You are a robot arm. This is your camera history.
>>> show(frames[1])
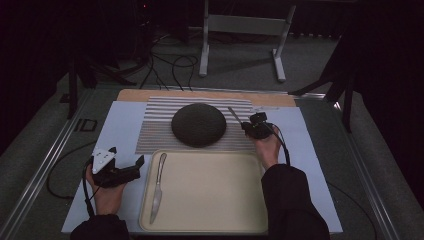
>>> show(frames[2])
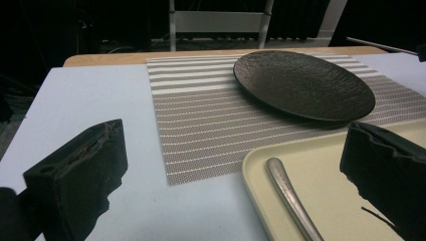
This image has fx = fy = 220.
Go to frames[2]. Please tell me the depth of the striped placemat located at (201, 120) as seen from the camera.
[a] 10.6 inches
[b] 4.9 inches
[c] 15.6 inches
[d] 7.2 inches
a
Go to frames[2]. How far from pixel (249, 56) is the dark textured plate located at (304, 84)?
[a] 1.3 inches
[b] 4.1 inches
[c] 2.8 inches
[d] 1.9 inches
b
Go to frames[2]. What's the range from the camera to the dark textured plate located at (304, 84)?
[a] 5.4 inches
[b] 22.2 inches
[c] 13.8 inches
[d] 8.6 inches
c
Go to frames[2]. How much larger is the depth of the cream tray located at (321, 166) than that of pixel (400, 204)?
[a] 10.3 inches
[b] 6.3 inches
b
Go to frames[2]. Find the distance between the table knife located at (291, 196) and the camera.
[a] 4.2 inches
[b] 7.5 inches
b
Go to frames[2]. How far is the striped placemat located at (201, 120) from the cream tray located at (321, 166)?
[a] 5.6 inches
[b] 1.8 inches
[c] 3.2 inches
a
